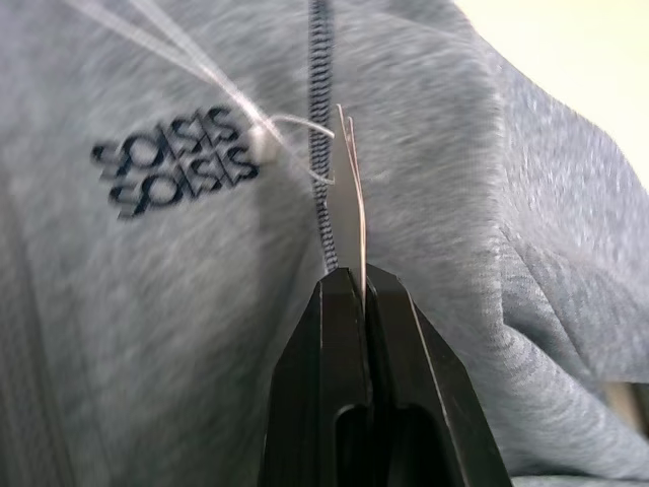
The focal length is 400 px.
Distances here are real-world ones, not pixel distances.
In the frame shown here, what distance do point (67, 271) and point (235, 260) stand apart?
0.130 feet

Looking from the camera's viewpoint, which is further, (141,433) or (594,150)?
(594,150)

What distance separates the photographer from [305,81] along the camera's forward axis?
119mm

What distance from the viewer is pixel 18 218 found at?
0.091 meters

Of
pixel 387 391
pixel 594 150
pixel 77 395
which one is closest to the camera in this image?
pixel 387 391

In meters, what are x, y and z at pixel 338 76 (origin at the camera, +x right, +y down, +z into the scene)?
(0.006, -0.050, 0.120)

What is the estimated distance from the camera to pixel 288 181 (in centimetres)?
11.6

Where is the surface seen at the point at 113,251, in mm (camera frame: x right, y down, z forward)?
(-51, 2, 98)

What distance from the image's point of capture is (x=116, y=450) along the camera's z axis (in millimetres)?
87

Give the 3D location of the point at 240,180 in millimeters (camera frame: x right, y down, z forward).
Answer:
(-22, -18, 113)

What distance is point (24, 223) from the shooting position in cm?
9.2

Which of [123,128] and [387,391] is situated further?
[123,128]

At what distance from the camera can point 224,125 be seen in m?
0.115

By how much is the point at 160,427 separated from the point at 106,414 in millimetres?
12

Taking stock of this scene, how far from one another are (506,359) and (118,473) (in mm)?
93

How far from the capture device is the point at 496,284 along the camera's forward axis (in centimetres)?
10.1

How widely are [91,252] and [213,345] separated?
0.122 ft

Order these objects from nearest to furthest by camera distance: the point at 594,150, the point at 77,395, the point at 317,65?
the point at 77,395
the point at 317,65
the point at 594,150

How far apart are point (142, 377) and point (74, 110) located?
0.071m

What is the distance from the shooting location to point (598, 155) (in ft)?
0.682

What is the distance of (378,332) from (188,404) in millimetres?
54

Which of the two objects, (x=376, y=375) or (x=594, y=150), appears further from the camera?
(x=594, y=150)

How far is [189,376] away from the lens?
9.5 cm
